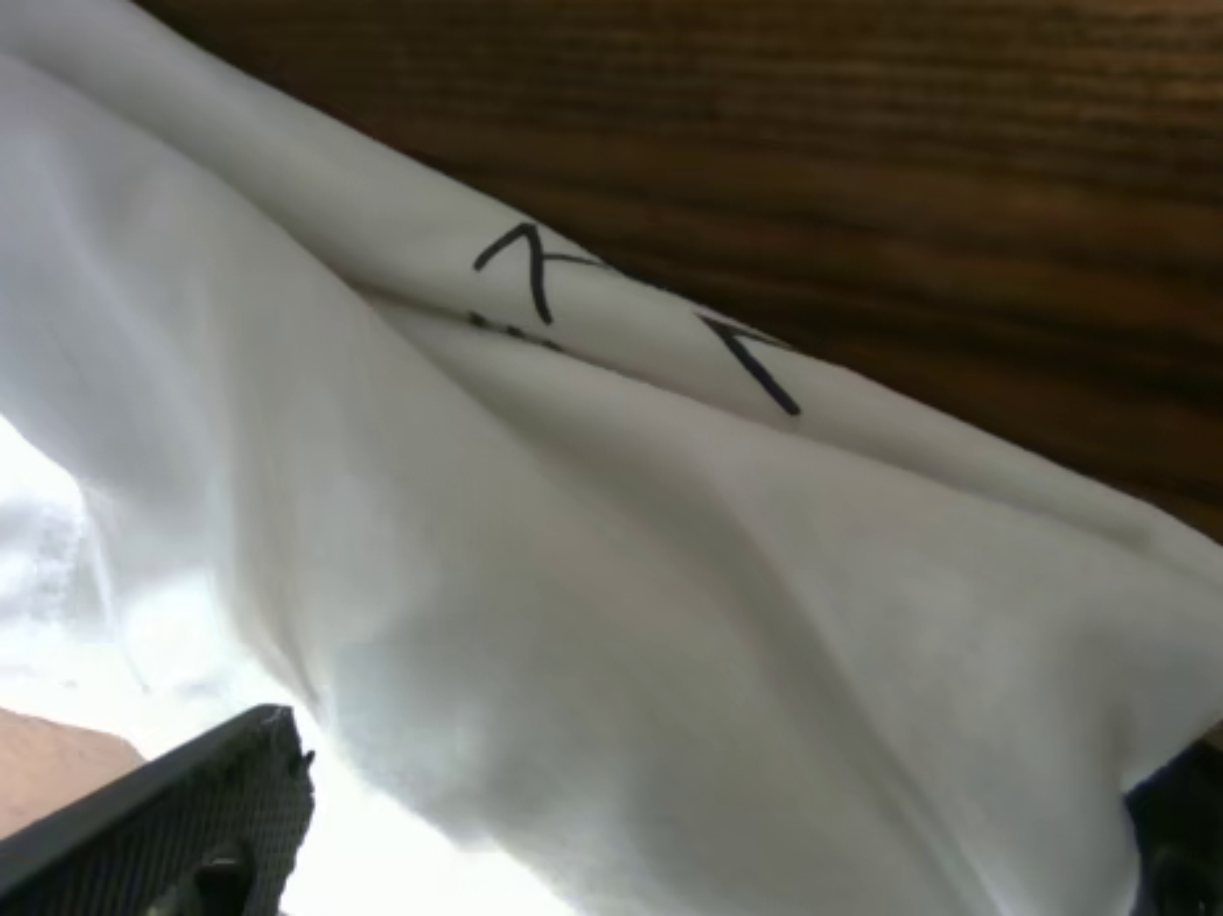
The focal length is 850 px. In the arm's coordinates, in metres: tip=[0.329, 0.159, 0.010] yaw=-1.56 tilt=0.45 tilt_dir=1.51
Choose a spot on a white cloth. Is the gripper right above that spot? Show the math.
White cloth: at (723, 649)
Where the gripper would land: (699, 753)
Offset right in the image: about 0.001 m
Offset up in the image: about 0.013 m
Image right, in the arm's axes = (cos(yaw), sin(yaw)) = (cos(-1.56), sin(-1.56)) = (0.011, -1.000)
Image up, in the arm's axes = (-sin(yaw), cos(yaw)) = (1.000, 0.011)
Move = offset right * image right + offset up * image up = 0.001 * (0.011, -1.000) + 0.013 * (1.000, 0.011) = (0.013, -0.001) m
New position = tip + move = (0.329, 0.159) + (0.013, -0.001) = (0.342, 0.158) m
Distance to move = sqrt(0.013^2 + (-0.001)^2) = 0.013 m
Lined up (within 0.02 m)? 0.013 < 0.02, so yes
